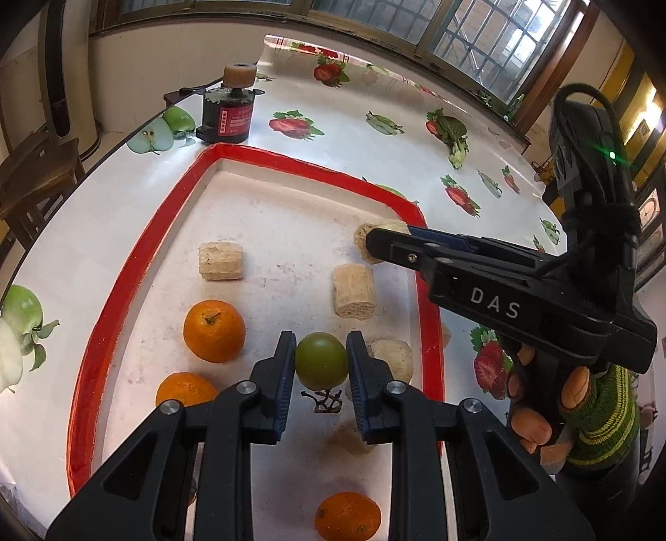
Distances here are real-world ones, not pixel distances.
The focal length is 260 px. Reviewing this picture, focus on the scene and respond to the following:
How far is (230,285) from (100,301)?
9.8cm

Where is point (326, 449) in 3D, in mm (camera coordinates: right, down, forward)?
(4, 106, 127)

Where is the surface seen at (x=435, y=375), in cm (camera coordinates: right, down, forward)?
(7.8, 6.8, 15.0)

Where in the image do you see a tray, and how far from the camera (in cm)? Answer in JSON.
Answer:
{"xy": [143, 370], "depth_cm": 11.8}

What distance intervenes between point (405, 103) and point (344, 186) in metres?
0.405

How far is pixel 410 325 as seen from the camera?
0.191 metres

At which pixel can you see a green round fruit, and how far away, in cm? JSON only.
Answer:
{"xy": [321, 360], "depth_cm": 10.7}

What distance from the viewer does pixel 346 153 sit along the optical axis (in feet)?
0.987

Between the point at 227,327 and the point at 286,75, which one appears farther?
the point at 286,75

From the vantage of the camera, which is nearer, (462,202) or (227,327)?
(227,327)

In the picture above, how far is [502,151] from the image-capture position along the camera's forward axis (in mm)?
497

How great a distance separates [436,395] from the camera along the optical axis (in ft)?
0.463

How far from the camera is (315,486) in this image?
112 millimetres

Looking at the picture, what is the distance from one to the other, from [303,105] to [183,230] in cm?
31.1

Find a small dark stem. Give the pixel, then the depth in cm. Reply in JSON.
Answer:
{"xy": [325, 402], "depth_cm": 14.3}

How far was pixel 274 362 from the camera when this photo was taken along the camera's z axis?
0.093m

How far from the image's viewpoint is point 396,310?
0.640 feet

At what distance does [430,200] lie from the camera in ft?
0.995

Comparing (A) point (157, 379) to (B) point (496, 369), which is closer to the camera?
(A) point (157, 379)

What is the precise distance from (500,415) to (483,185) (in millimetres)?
426
